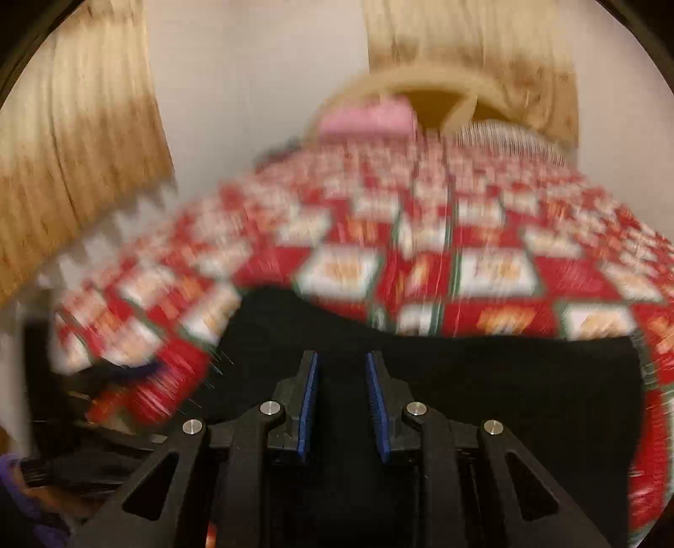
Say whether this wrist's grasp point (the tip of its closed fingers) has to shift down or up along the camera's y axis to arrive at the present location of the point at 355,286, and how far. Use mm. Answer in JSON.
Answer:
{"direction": "up", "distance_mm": 40}

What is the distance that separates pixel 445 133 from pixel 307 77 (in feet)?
3.522

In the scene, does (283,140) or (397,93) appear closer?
(397,93)

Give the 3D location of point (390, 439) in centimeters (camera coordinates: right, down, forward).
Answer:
(1.5, 4.4, 6.7)

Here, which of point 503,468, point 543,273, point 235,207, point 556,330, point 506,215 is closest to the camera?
point 503,468

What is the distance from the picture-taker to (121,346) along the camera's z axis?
0.216 meters

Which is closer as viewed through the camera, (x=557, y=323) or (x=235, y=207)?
(x=557, y=323)

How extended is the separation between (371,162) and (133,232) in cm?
134.2

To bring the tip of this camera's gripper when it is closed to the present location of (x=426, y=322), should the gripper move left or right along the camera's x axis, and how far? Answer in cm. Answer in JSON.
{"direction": "right", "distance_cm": 6.4}

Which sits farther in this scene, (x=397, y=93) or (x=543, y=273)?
(x=397, y=93)

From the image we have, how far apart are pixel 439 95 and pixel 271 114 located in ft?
4.190

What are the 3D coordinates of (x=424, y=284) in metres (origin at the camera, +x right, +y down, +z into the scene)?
(0.077, -0.005, 0.229)

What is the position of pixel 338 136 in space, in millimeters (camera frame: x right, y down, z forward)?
(-6, -852, 1260)

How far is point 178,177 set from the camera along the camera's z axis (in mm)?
1321

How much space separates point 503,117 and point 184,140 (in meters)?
2.048

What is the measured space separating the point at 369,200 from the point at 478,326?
0.324 metres

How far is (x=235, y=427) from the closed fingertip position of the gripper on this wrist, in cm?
7.0

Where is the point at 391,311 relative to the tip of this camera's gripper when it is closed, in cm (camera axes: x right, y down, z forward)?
(4.2, -1.9, 8.7)

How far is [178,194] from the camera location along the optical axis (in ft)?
4.453

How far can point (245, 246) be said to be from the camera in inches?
14.02

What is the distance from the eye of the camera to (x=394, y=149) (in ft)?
2.911

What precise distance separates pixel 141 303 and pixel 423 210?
437 millimetres

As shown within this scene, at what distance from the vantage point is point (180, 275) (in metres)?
0.319

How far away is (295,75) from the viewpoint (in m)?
1.422

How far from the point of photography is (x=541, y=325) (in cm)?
14.2

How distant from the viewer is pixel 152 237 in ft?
1.618

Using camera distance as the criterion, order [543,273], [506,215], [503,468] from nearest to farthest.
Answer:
[503,468], [543,273], [506,215]
